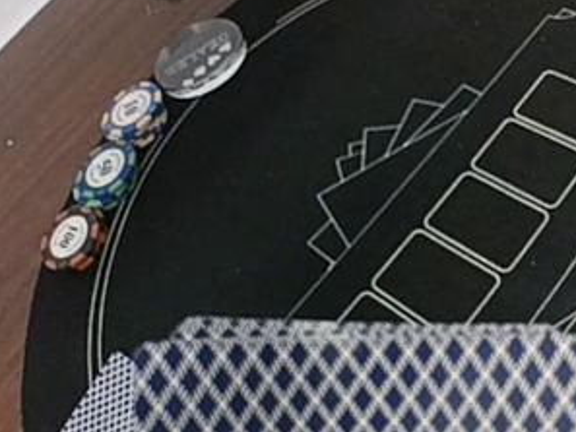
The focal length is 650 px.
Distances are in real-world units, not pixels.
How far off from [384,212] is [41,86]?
1.018 ft

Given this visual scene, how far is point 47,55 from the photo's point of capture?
493 mm

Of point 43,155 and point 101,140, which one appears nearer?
point 101,140

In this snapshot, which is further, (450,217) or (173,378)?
(450,217)

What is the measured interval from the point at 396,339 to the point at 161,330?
24.2 centimetres

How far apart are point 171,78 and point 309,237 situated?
0.155m

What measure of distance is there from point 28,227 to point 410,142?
23.7cm

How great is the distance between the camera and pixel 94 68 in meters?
0.453

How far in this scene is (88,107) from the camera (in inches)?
16.83

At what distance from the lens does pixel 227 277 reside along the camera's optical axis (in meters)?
0.303

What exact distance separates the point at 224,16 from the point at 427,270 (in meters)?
0.242

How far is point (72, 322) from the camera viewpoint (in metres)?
0.325

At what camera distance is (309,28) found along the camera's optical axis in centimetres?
37.9

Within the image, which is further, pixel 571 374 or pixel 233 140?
pixel 233 140

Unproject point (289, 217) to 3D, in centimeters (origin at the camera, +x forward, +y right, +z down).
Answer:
(30.8, 0.1, 0.1)

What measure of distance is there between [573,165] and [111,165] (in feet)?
0.795

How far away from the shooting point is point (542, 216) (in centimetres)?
25.8

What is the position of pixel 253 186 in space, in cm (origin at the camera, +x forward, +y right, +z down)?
(32.8, -1.8, -1.5)

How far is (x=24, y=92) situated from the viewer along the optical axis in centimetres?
47.7

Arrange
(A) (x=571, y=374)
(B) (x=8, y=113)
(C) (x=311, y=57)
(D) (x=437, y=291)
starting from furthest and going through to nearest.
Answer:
(B) (x=8, y=113) → (C) (x=311, y=57) → (D) (x=437, y=291) → (A) (x=571, y=374)

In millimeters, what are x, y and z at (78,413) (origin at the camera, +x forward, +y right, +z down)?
(289, -100, 92)

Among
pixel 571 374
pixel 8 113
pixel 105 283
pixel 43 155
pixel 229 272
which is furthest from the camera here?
pixel 8 113

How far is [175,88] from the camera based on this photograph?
1.265 feet
